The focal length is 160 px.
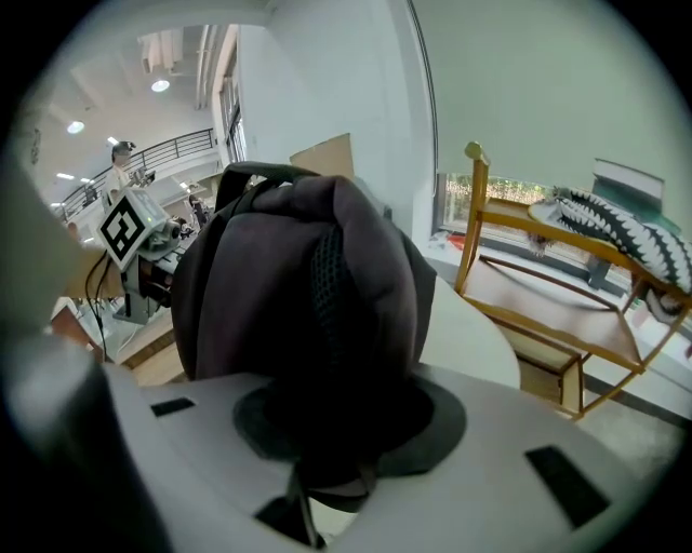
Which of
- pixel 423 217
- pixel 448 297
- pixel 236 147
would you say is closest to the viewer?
pixel 448 297

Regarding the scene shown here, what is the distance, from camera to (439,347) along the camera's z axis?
0.29 meters

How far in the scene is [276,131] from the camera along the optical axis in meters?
1.11

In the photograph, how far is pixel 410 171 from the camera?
0.58 m

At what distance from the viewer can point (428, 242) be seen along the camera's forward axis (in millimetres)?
810

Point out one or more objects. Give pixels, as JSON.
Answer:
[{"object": "wooden rack", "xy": [540, 298]}]

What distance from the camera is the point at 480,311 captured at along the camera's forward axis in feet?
1.09

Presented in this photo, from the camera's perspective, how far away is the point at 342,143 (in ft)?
2.45

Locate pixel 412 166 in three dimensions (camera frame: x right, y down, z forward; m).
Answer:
(0.254, -0.446, 0.565)

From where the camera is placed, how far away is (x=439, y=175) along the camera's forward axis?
27.05 inches

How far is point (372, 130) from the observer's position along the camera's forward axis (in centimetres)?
60.3

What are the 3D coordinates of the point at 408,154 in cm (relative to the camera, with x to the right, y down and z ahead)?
(23.6, -49.2, 54.8)

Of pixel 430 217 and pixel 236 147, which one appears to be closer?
pixel 430 217

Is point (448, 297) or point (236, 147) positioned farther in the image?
point (236, 147)

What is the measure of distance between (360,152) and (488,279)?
79.6 centimetres

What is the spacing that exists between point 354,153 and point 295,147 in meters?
0.64

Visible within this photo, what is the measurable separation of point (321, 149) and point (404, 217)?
2.244 feet

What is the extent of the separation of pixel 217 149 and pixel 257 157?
4566mm
